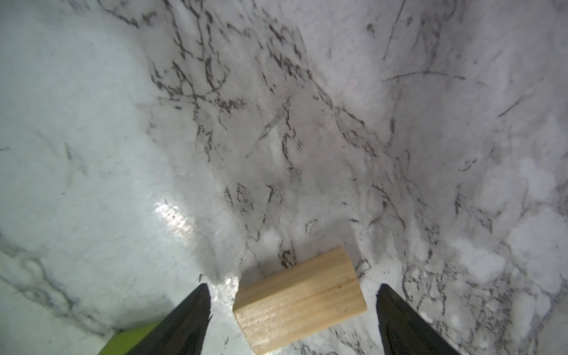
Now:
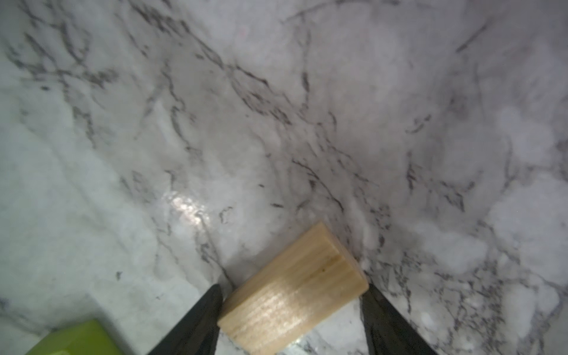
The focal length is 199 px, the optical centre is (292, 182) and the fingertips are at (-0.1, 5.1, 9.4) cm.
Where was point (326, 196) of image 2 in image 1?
[393, 215]
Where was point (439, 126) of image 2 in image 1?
[481, 168]
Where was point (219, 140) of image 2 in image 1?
[317, 163]
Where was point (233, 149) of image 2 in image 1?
[327, 172]
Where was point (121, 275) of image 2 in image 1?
[203, 277]
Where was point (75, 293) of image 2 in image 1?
[153, 293]
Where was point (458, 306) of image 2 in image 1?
[480, 310]
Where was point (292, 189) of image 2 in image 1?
[368, 207]
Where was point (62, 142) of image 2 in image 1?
[180, 153]
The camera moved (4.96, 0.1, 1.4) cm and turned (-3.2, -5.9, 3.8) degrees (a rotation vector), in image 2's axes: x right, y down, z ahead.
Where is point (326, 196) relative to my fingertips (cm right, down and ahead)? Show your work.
Same point in image 1: (393, 215)
Lens distortion: small
Without the rotation = (393, 215) rotated by (3.2, 5.9, -3.8) degrees = (421, 198)
Parallax in x = 421 − 326 = 95 px
Pixels from centre = 421 − 292 = 129 px
Depth = (focal length × move right − pixels from centre × move ahead) / parallax = (199 × 4.96 − 129 × 1.4) / 95 = (987.04 − 180.6) / 95 = 806.44 / 95 = 8.5 cm
Right of the camera = (x − centre x) × depth / focal length = (326 − 292) × 8.5 / 199 = 1.5 cm
Down from the camera = (y − centre y) × depth / focal length = (196 − 182) × 8.5 / 199 = 0.6 cm
Offset = (right, down, depth) − fingertips = (1.5, 0.6, 8.5) − (-0.1, 5.1, 9.4) = (1.6, -4.5, -0.9) cm
Between the fingers? no
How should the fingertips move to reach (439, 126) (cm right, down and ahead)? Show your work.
Same point in image 1: (481, 168)
Lens distortion: small
Without the rotation = (481, 168) rotated by (3.2, 5.9, -3.8) degrees = (524, 140)
Parallax in x = 524 − 439 = 85 px
Pixels from centre = 524 − 292 = 232 px
Depth = (focal length × move right − pixels from centre × move ahead) / parallax = (199 × 4.96 − 232 × 1.4) / 85 = (987.04 − 324.8) / 85 = 662.24 / 85 = 7.8 cm
Right of the camera ≈ 5.8 cm
Down from the camera ≈ -2.0 cm
Offset = (right, down, depth) − fingertips = (5.8, -2.0, 7.8) − (-0.1, 5.1, 9.4) = (5.9, -7.1, -1.6) cm
Between the fingers? no
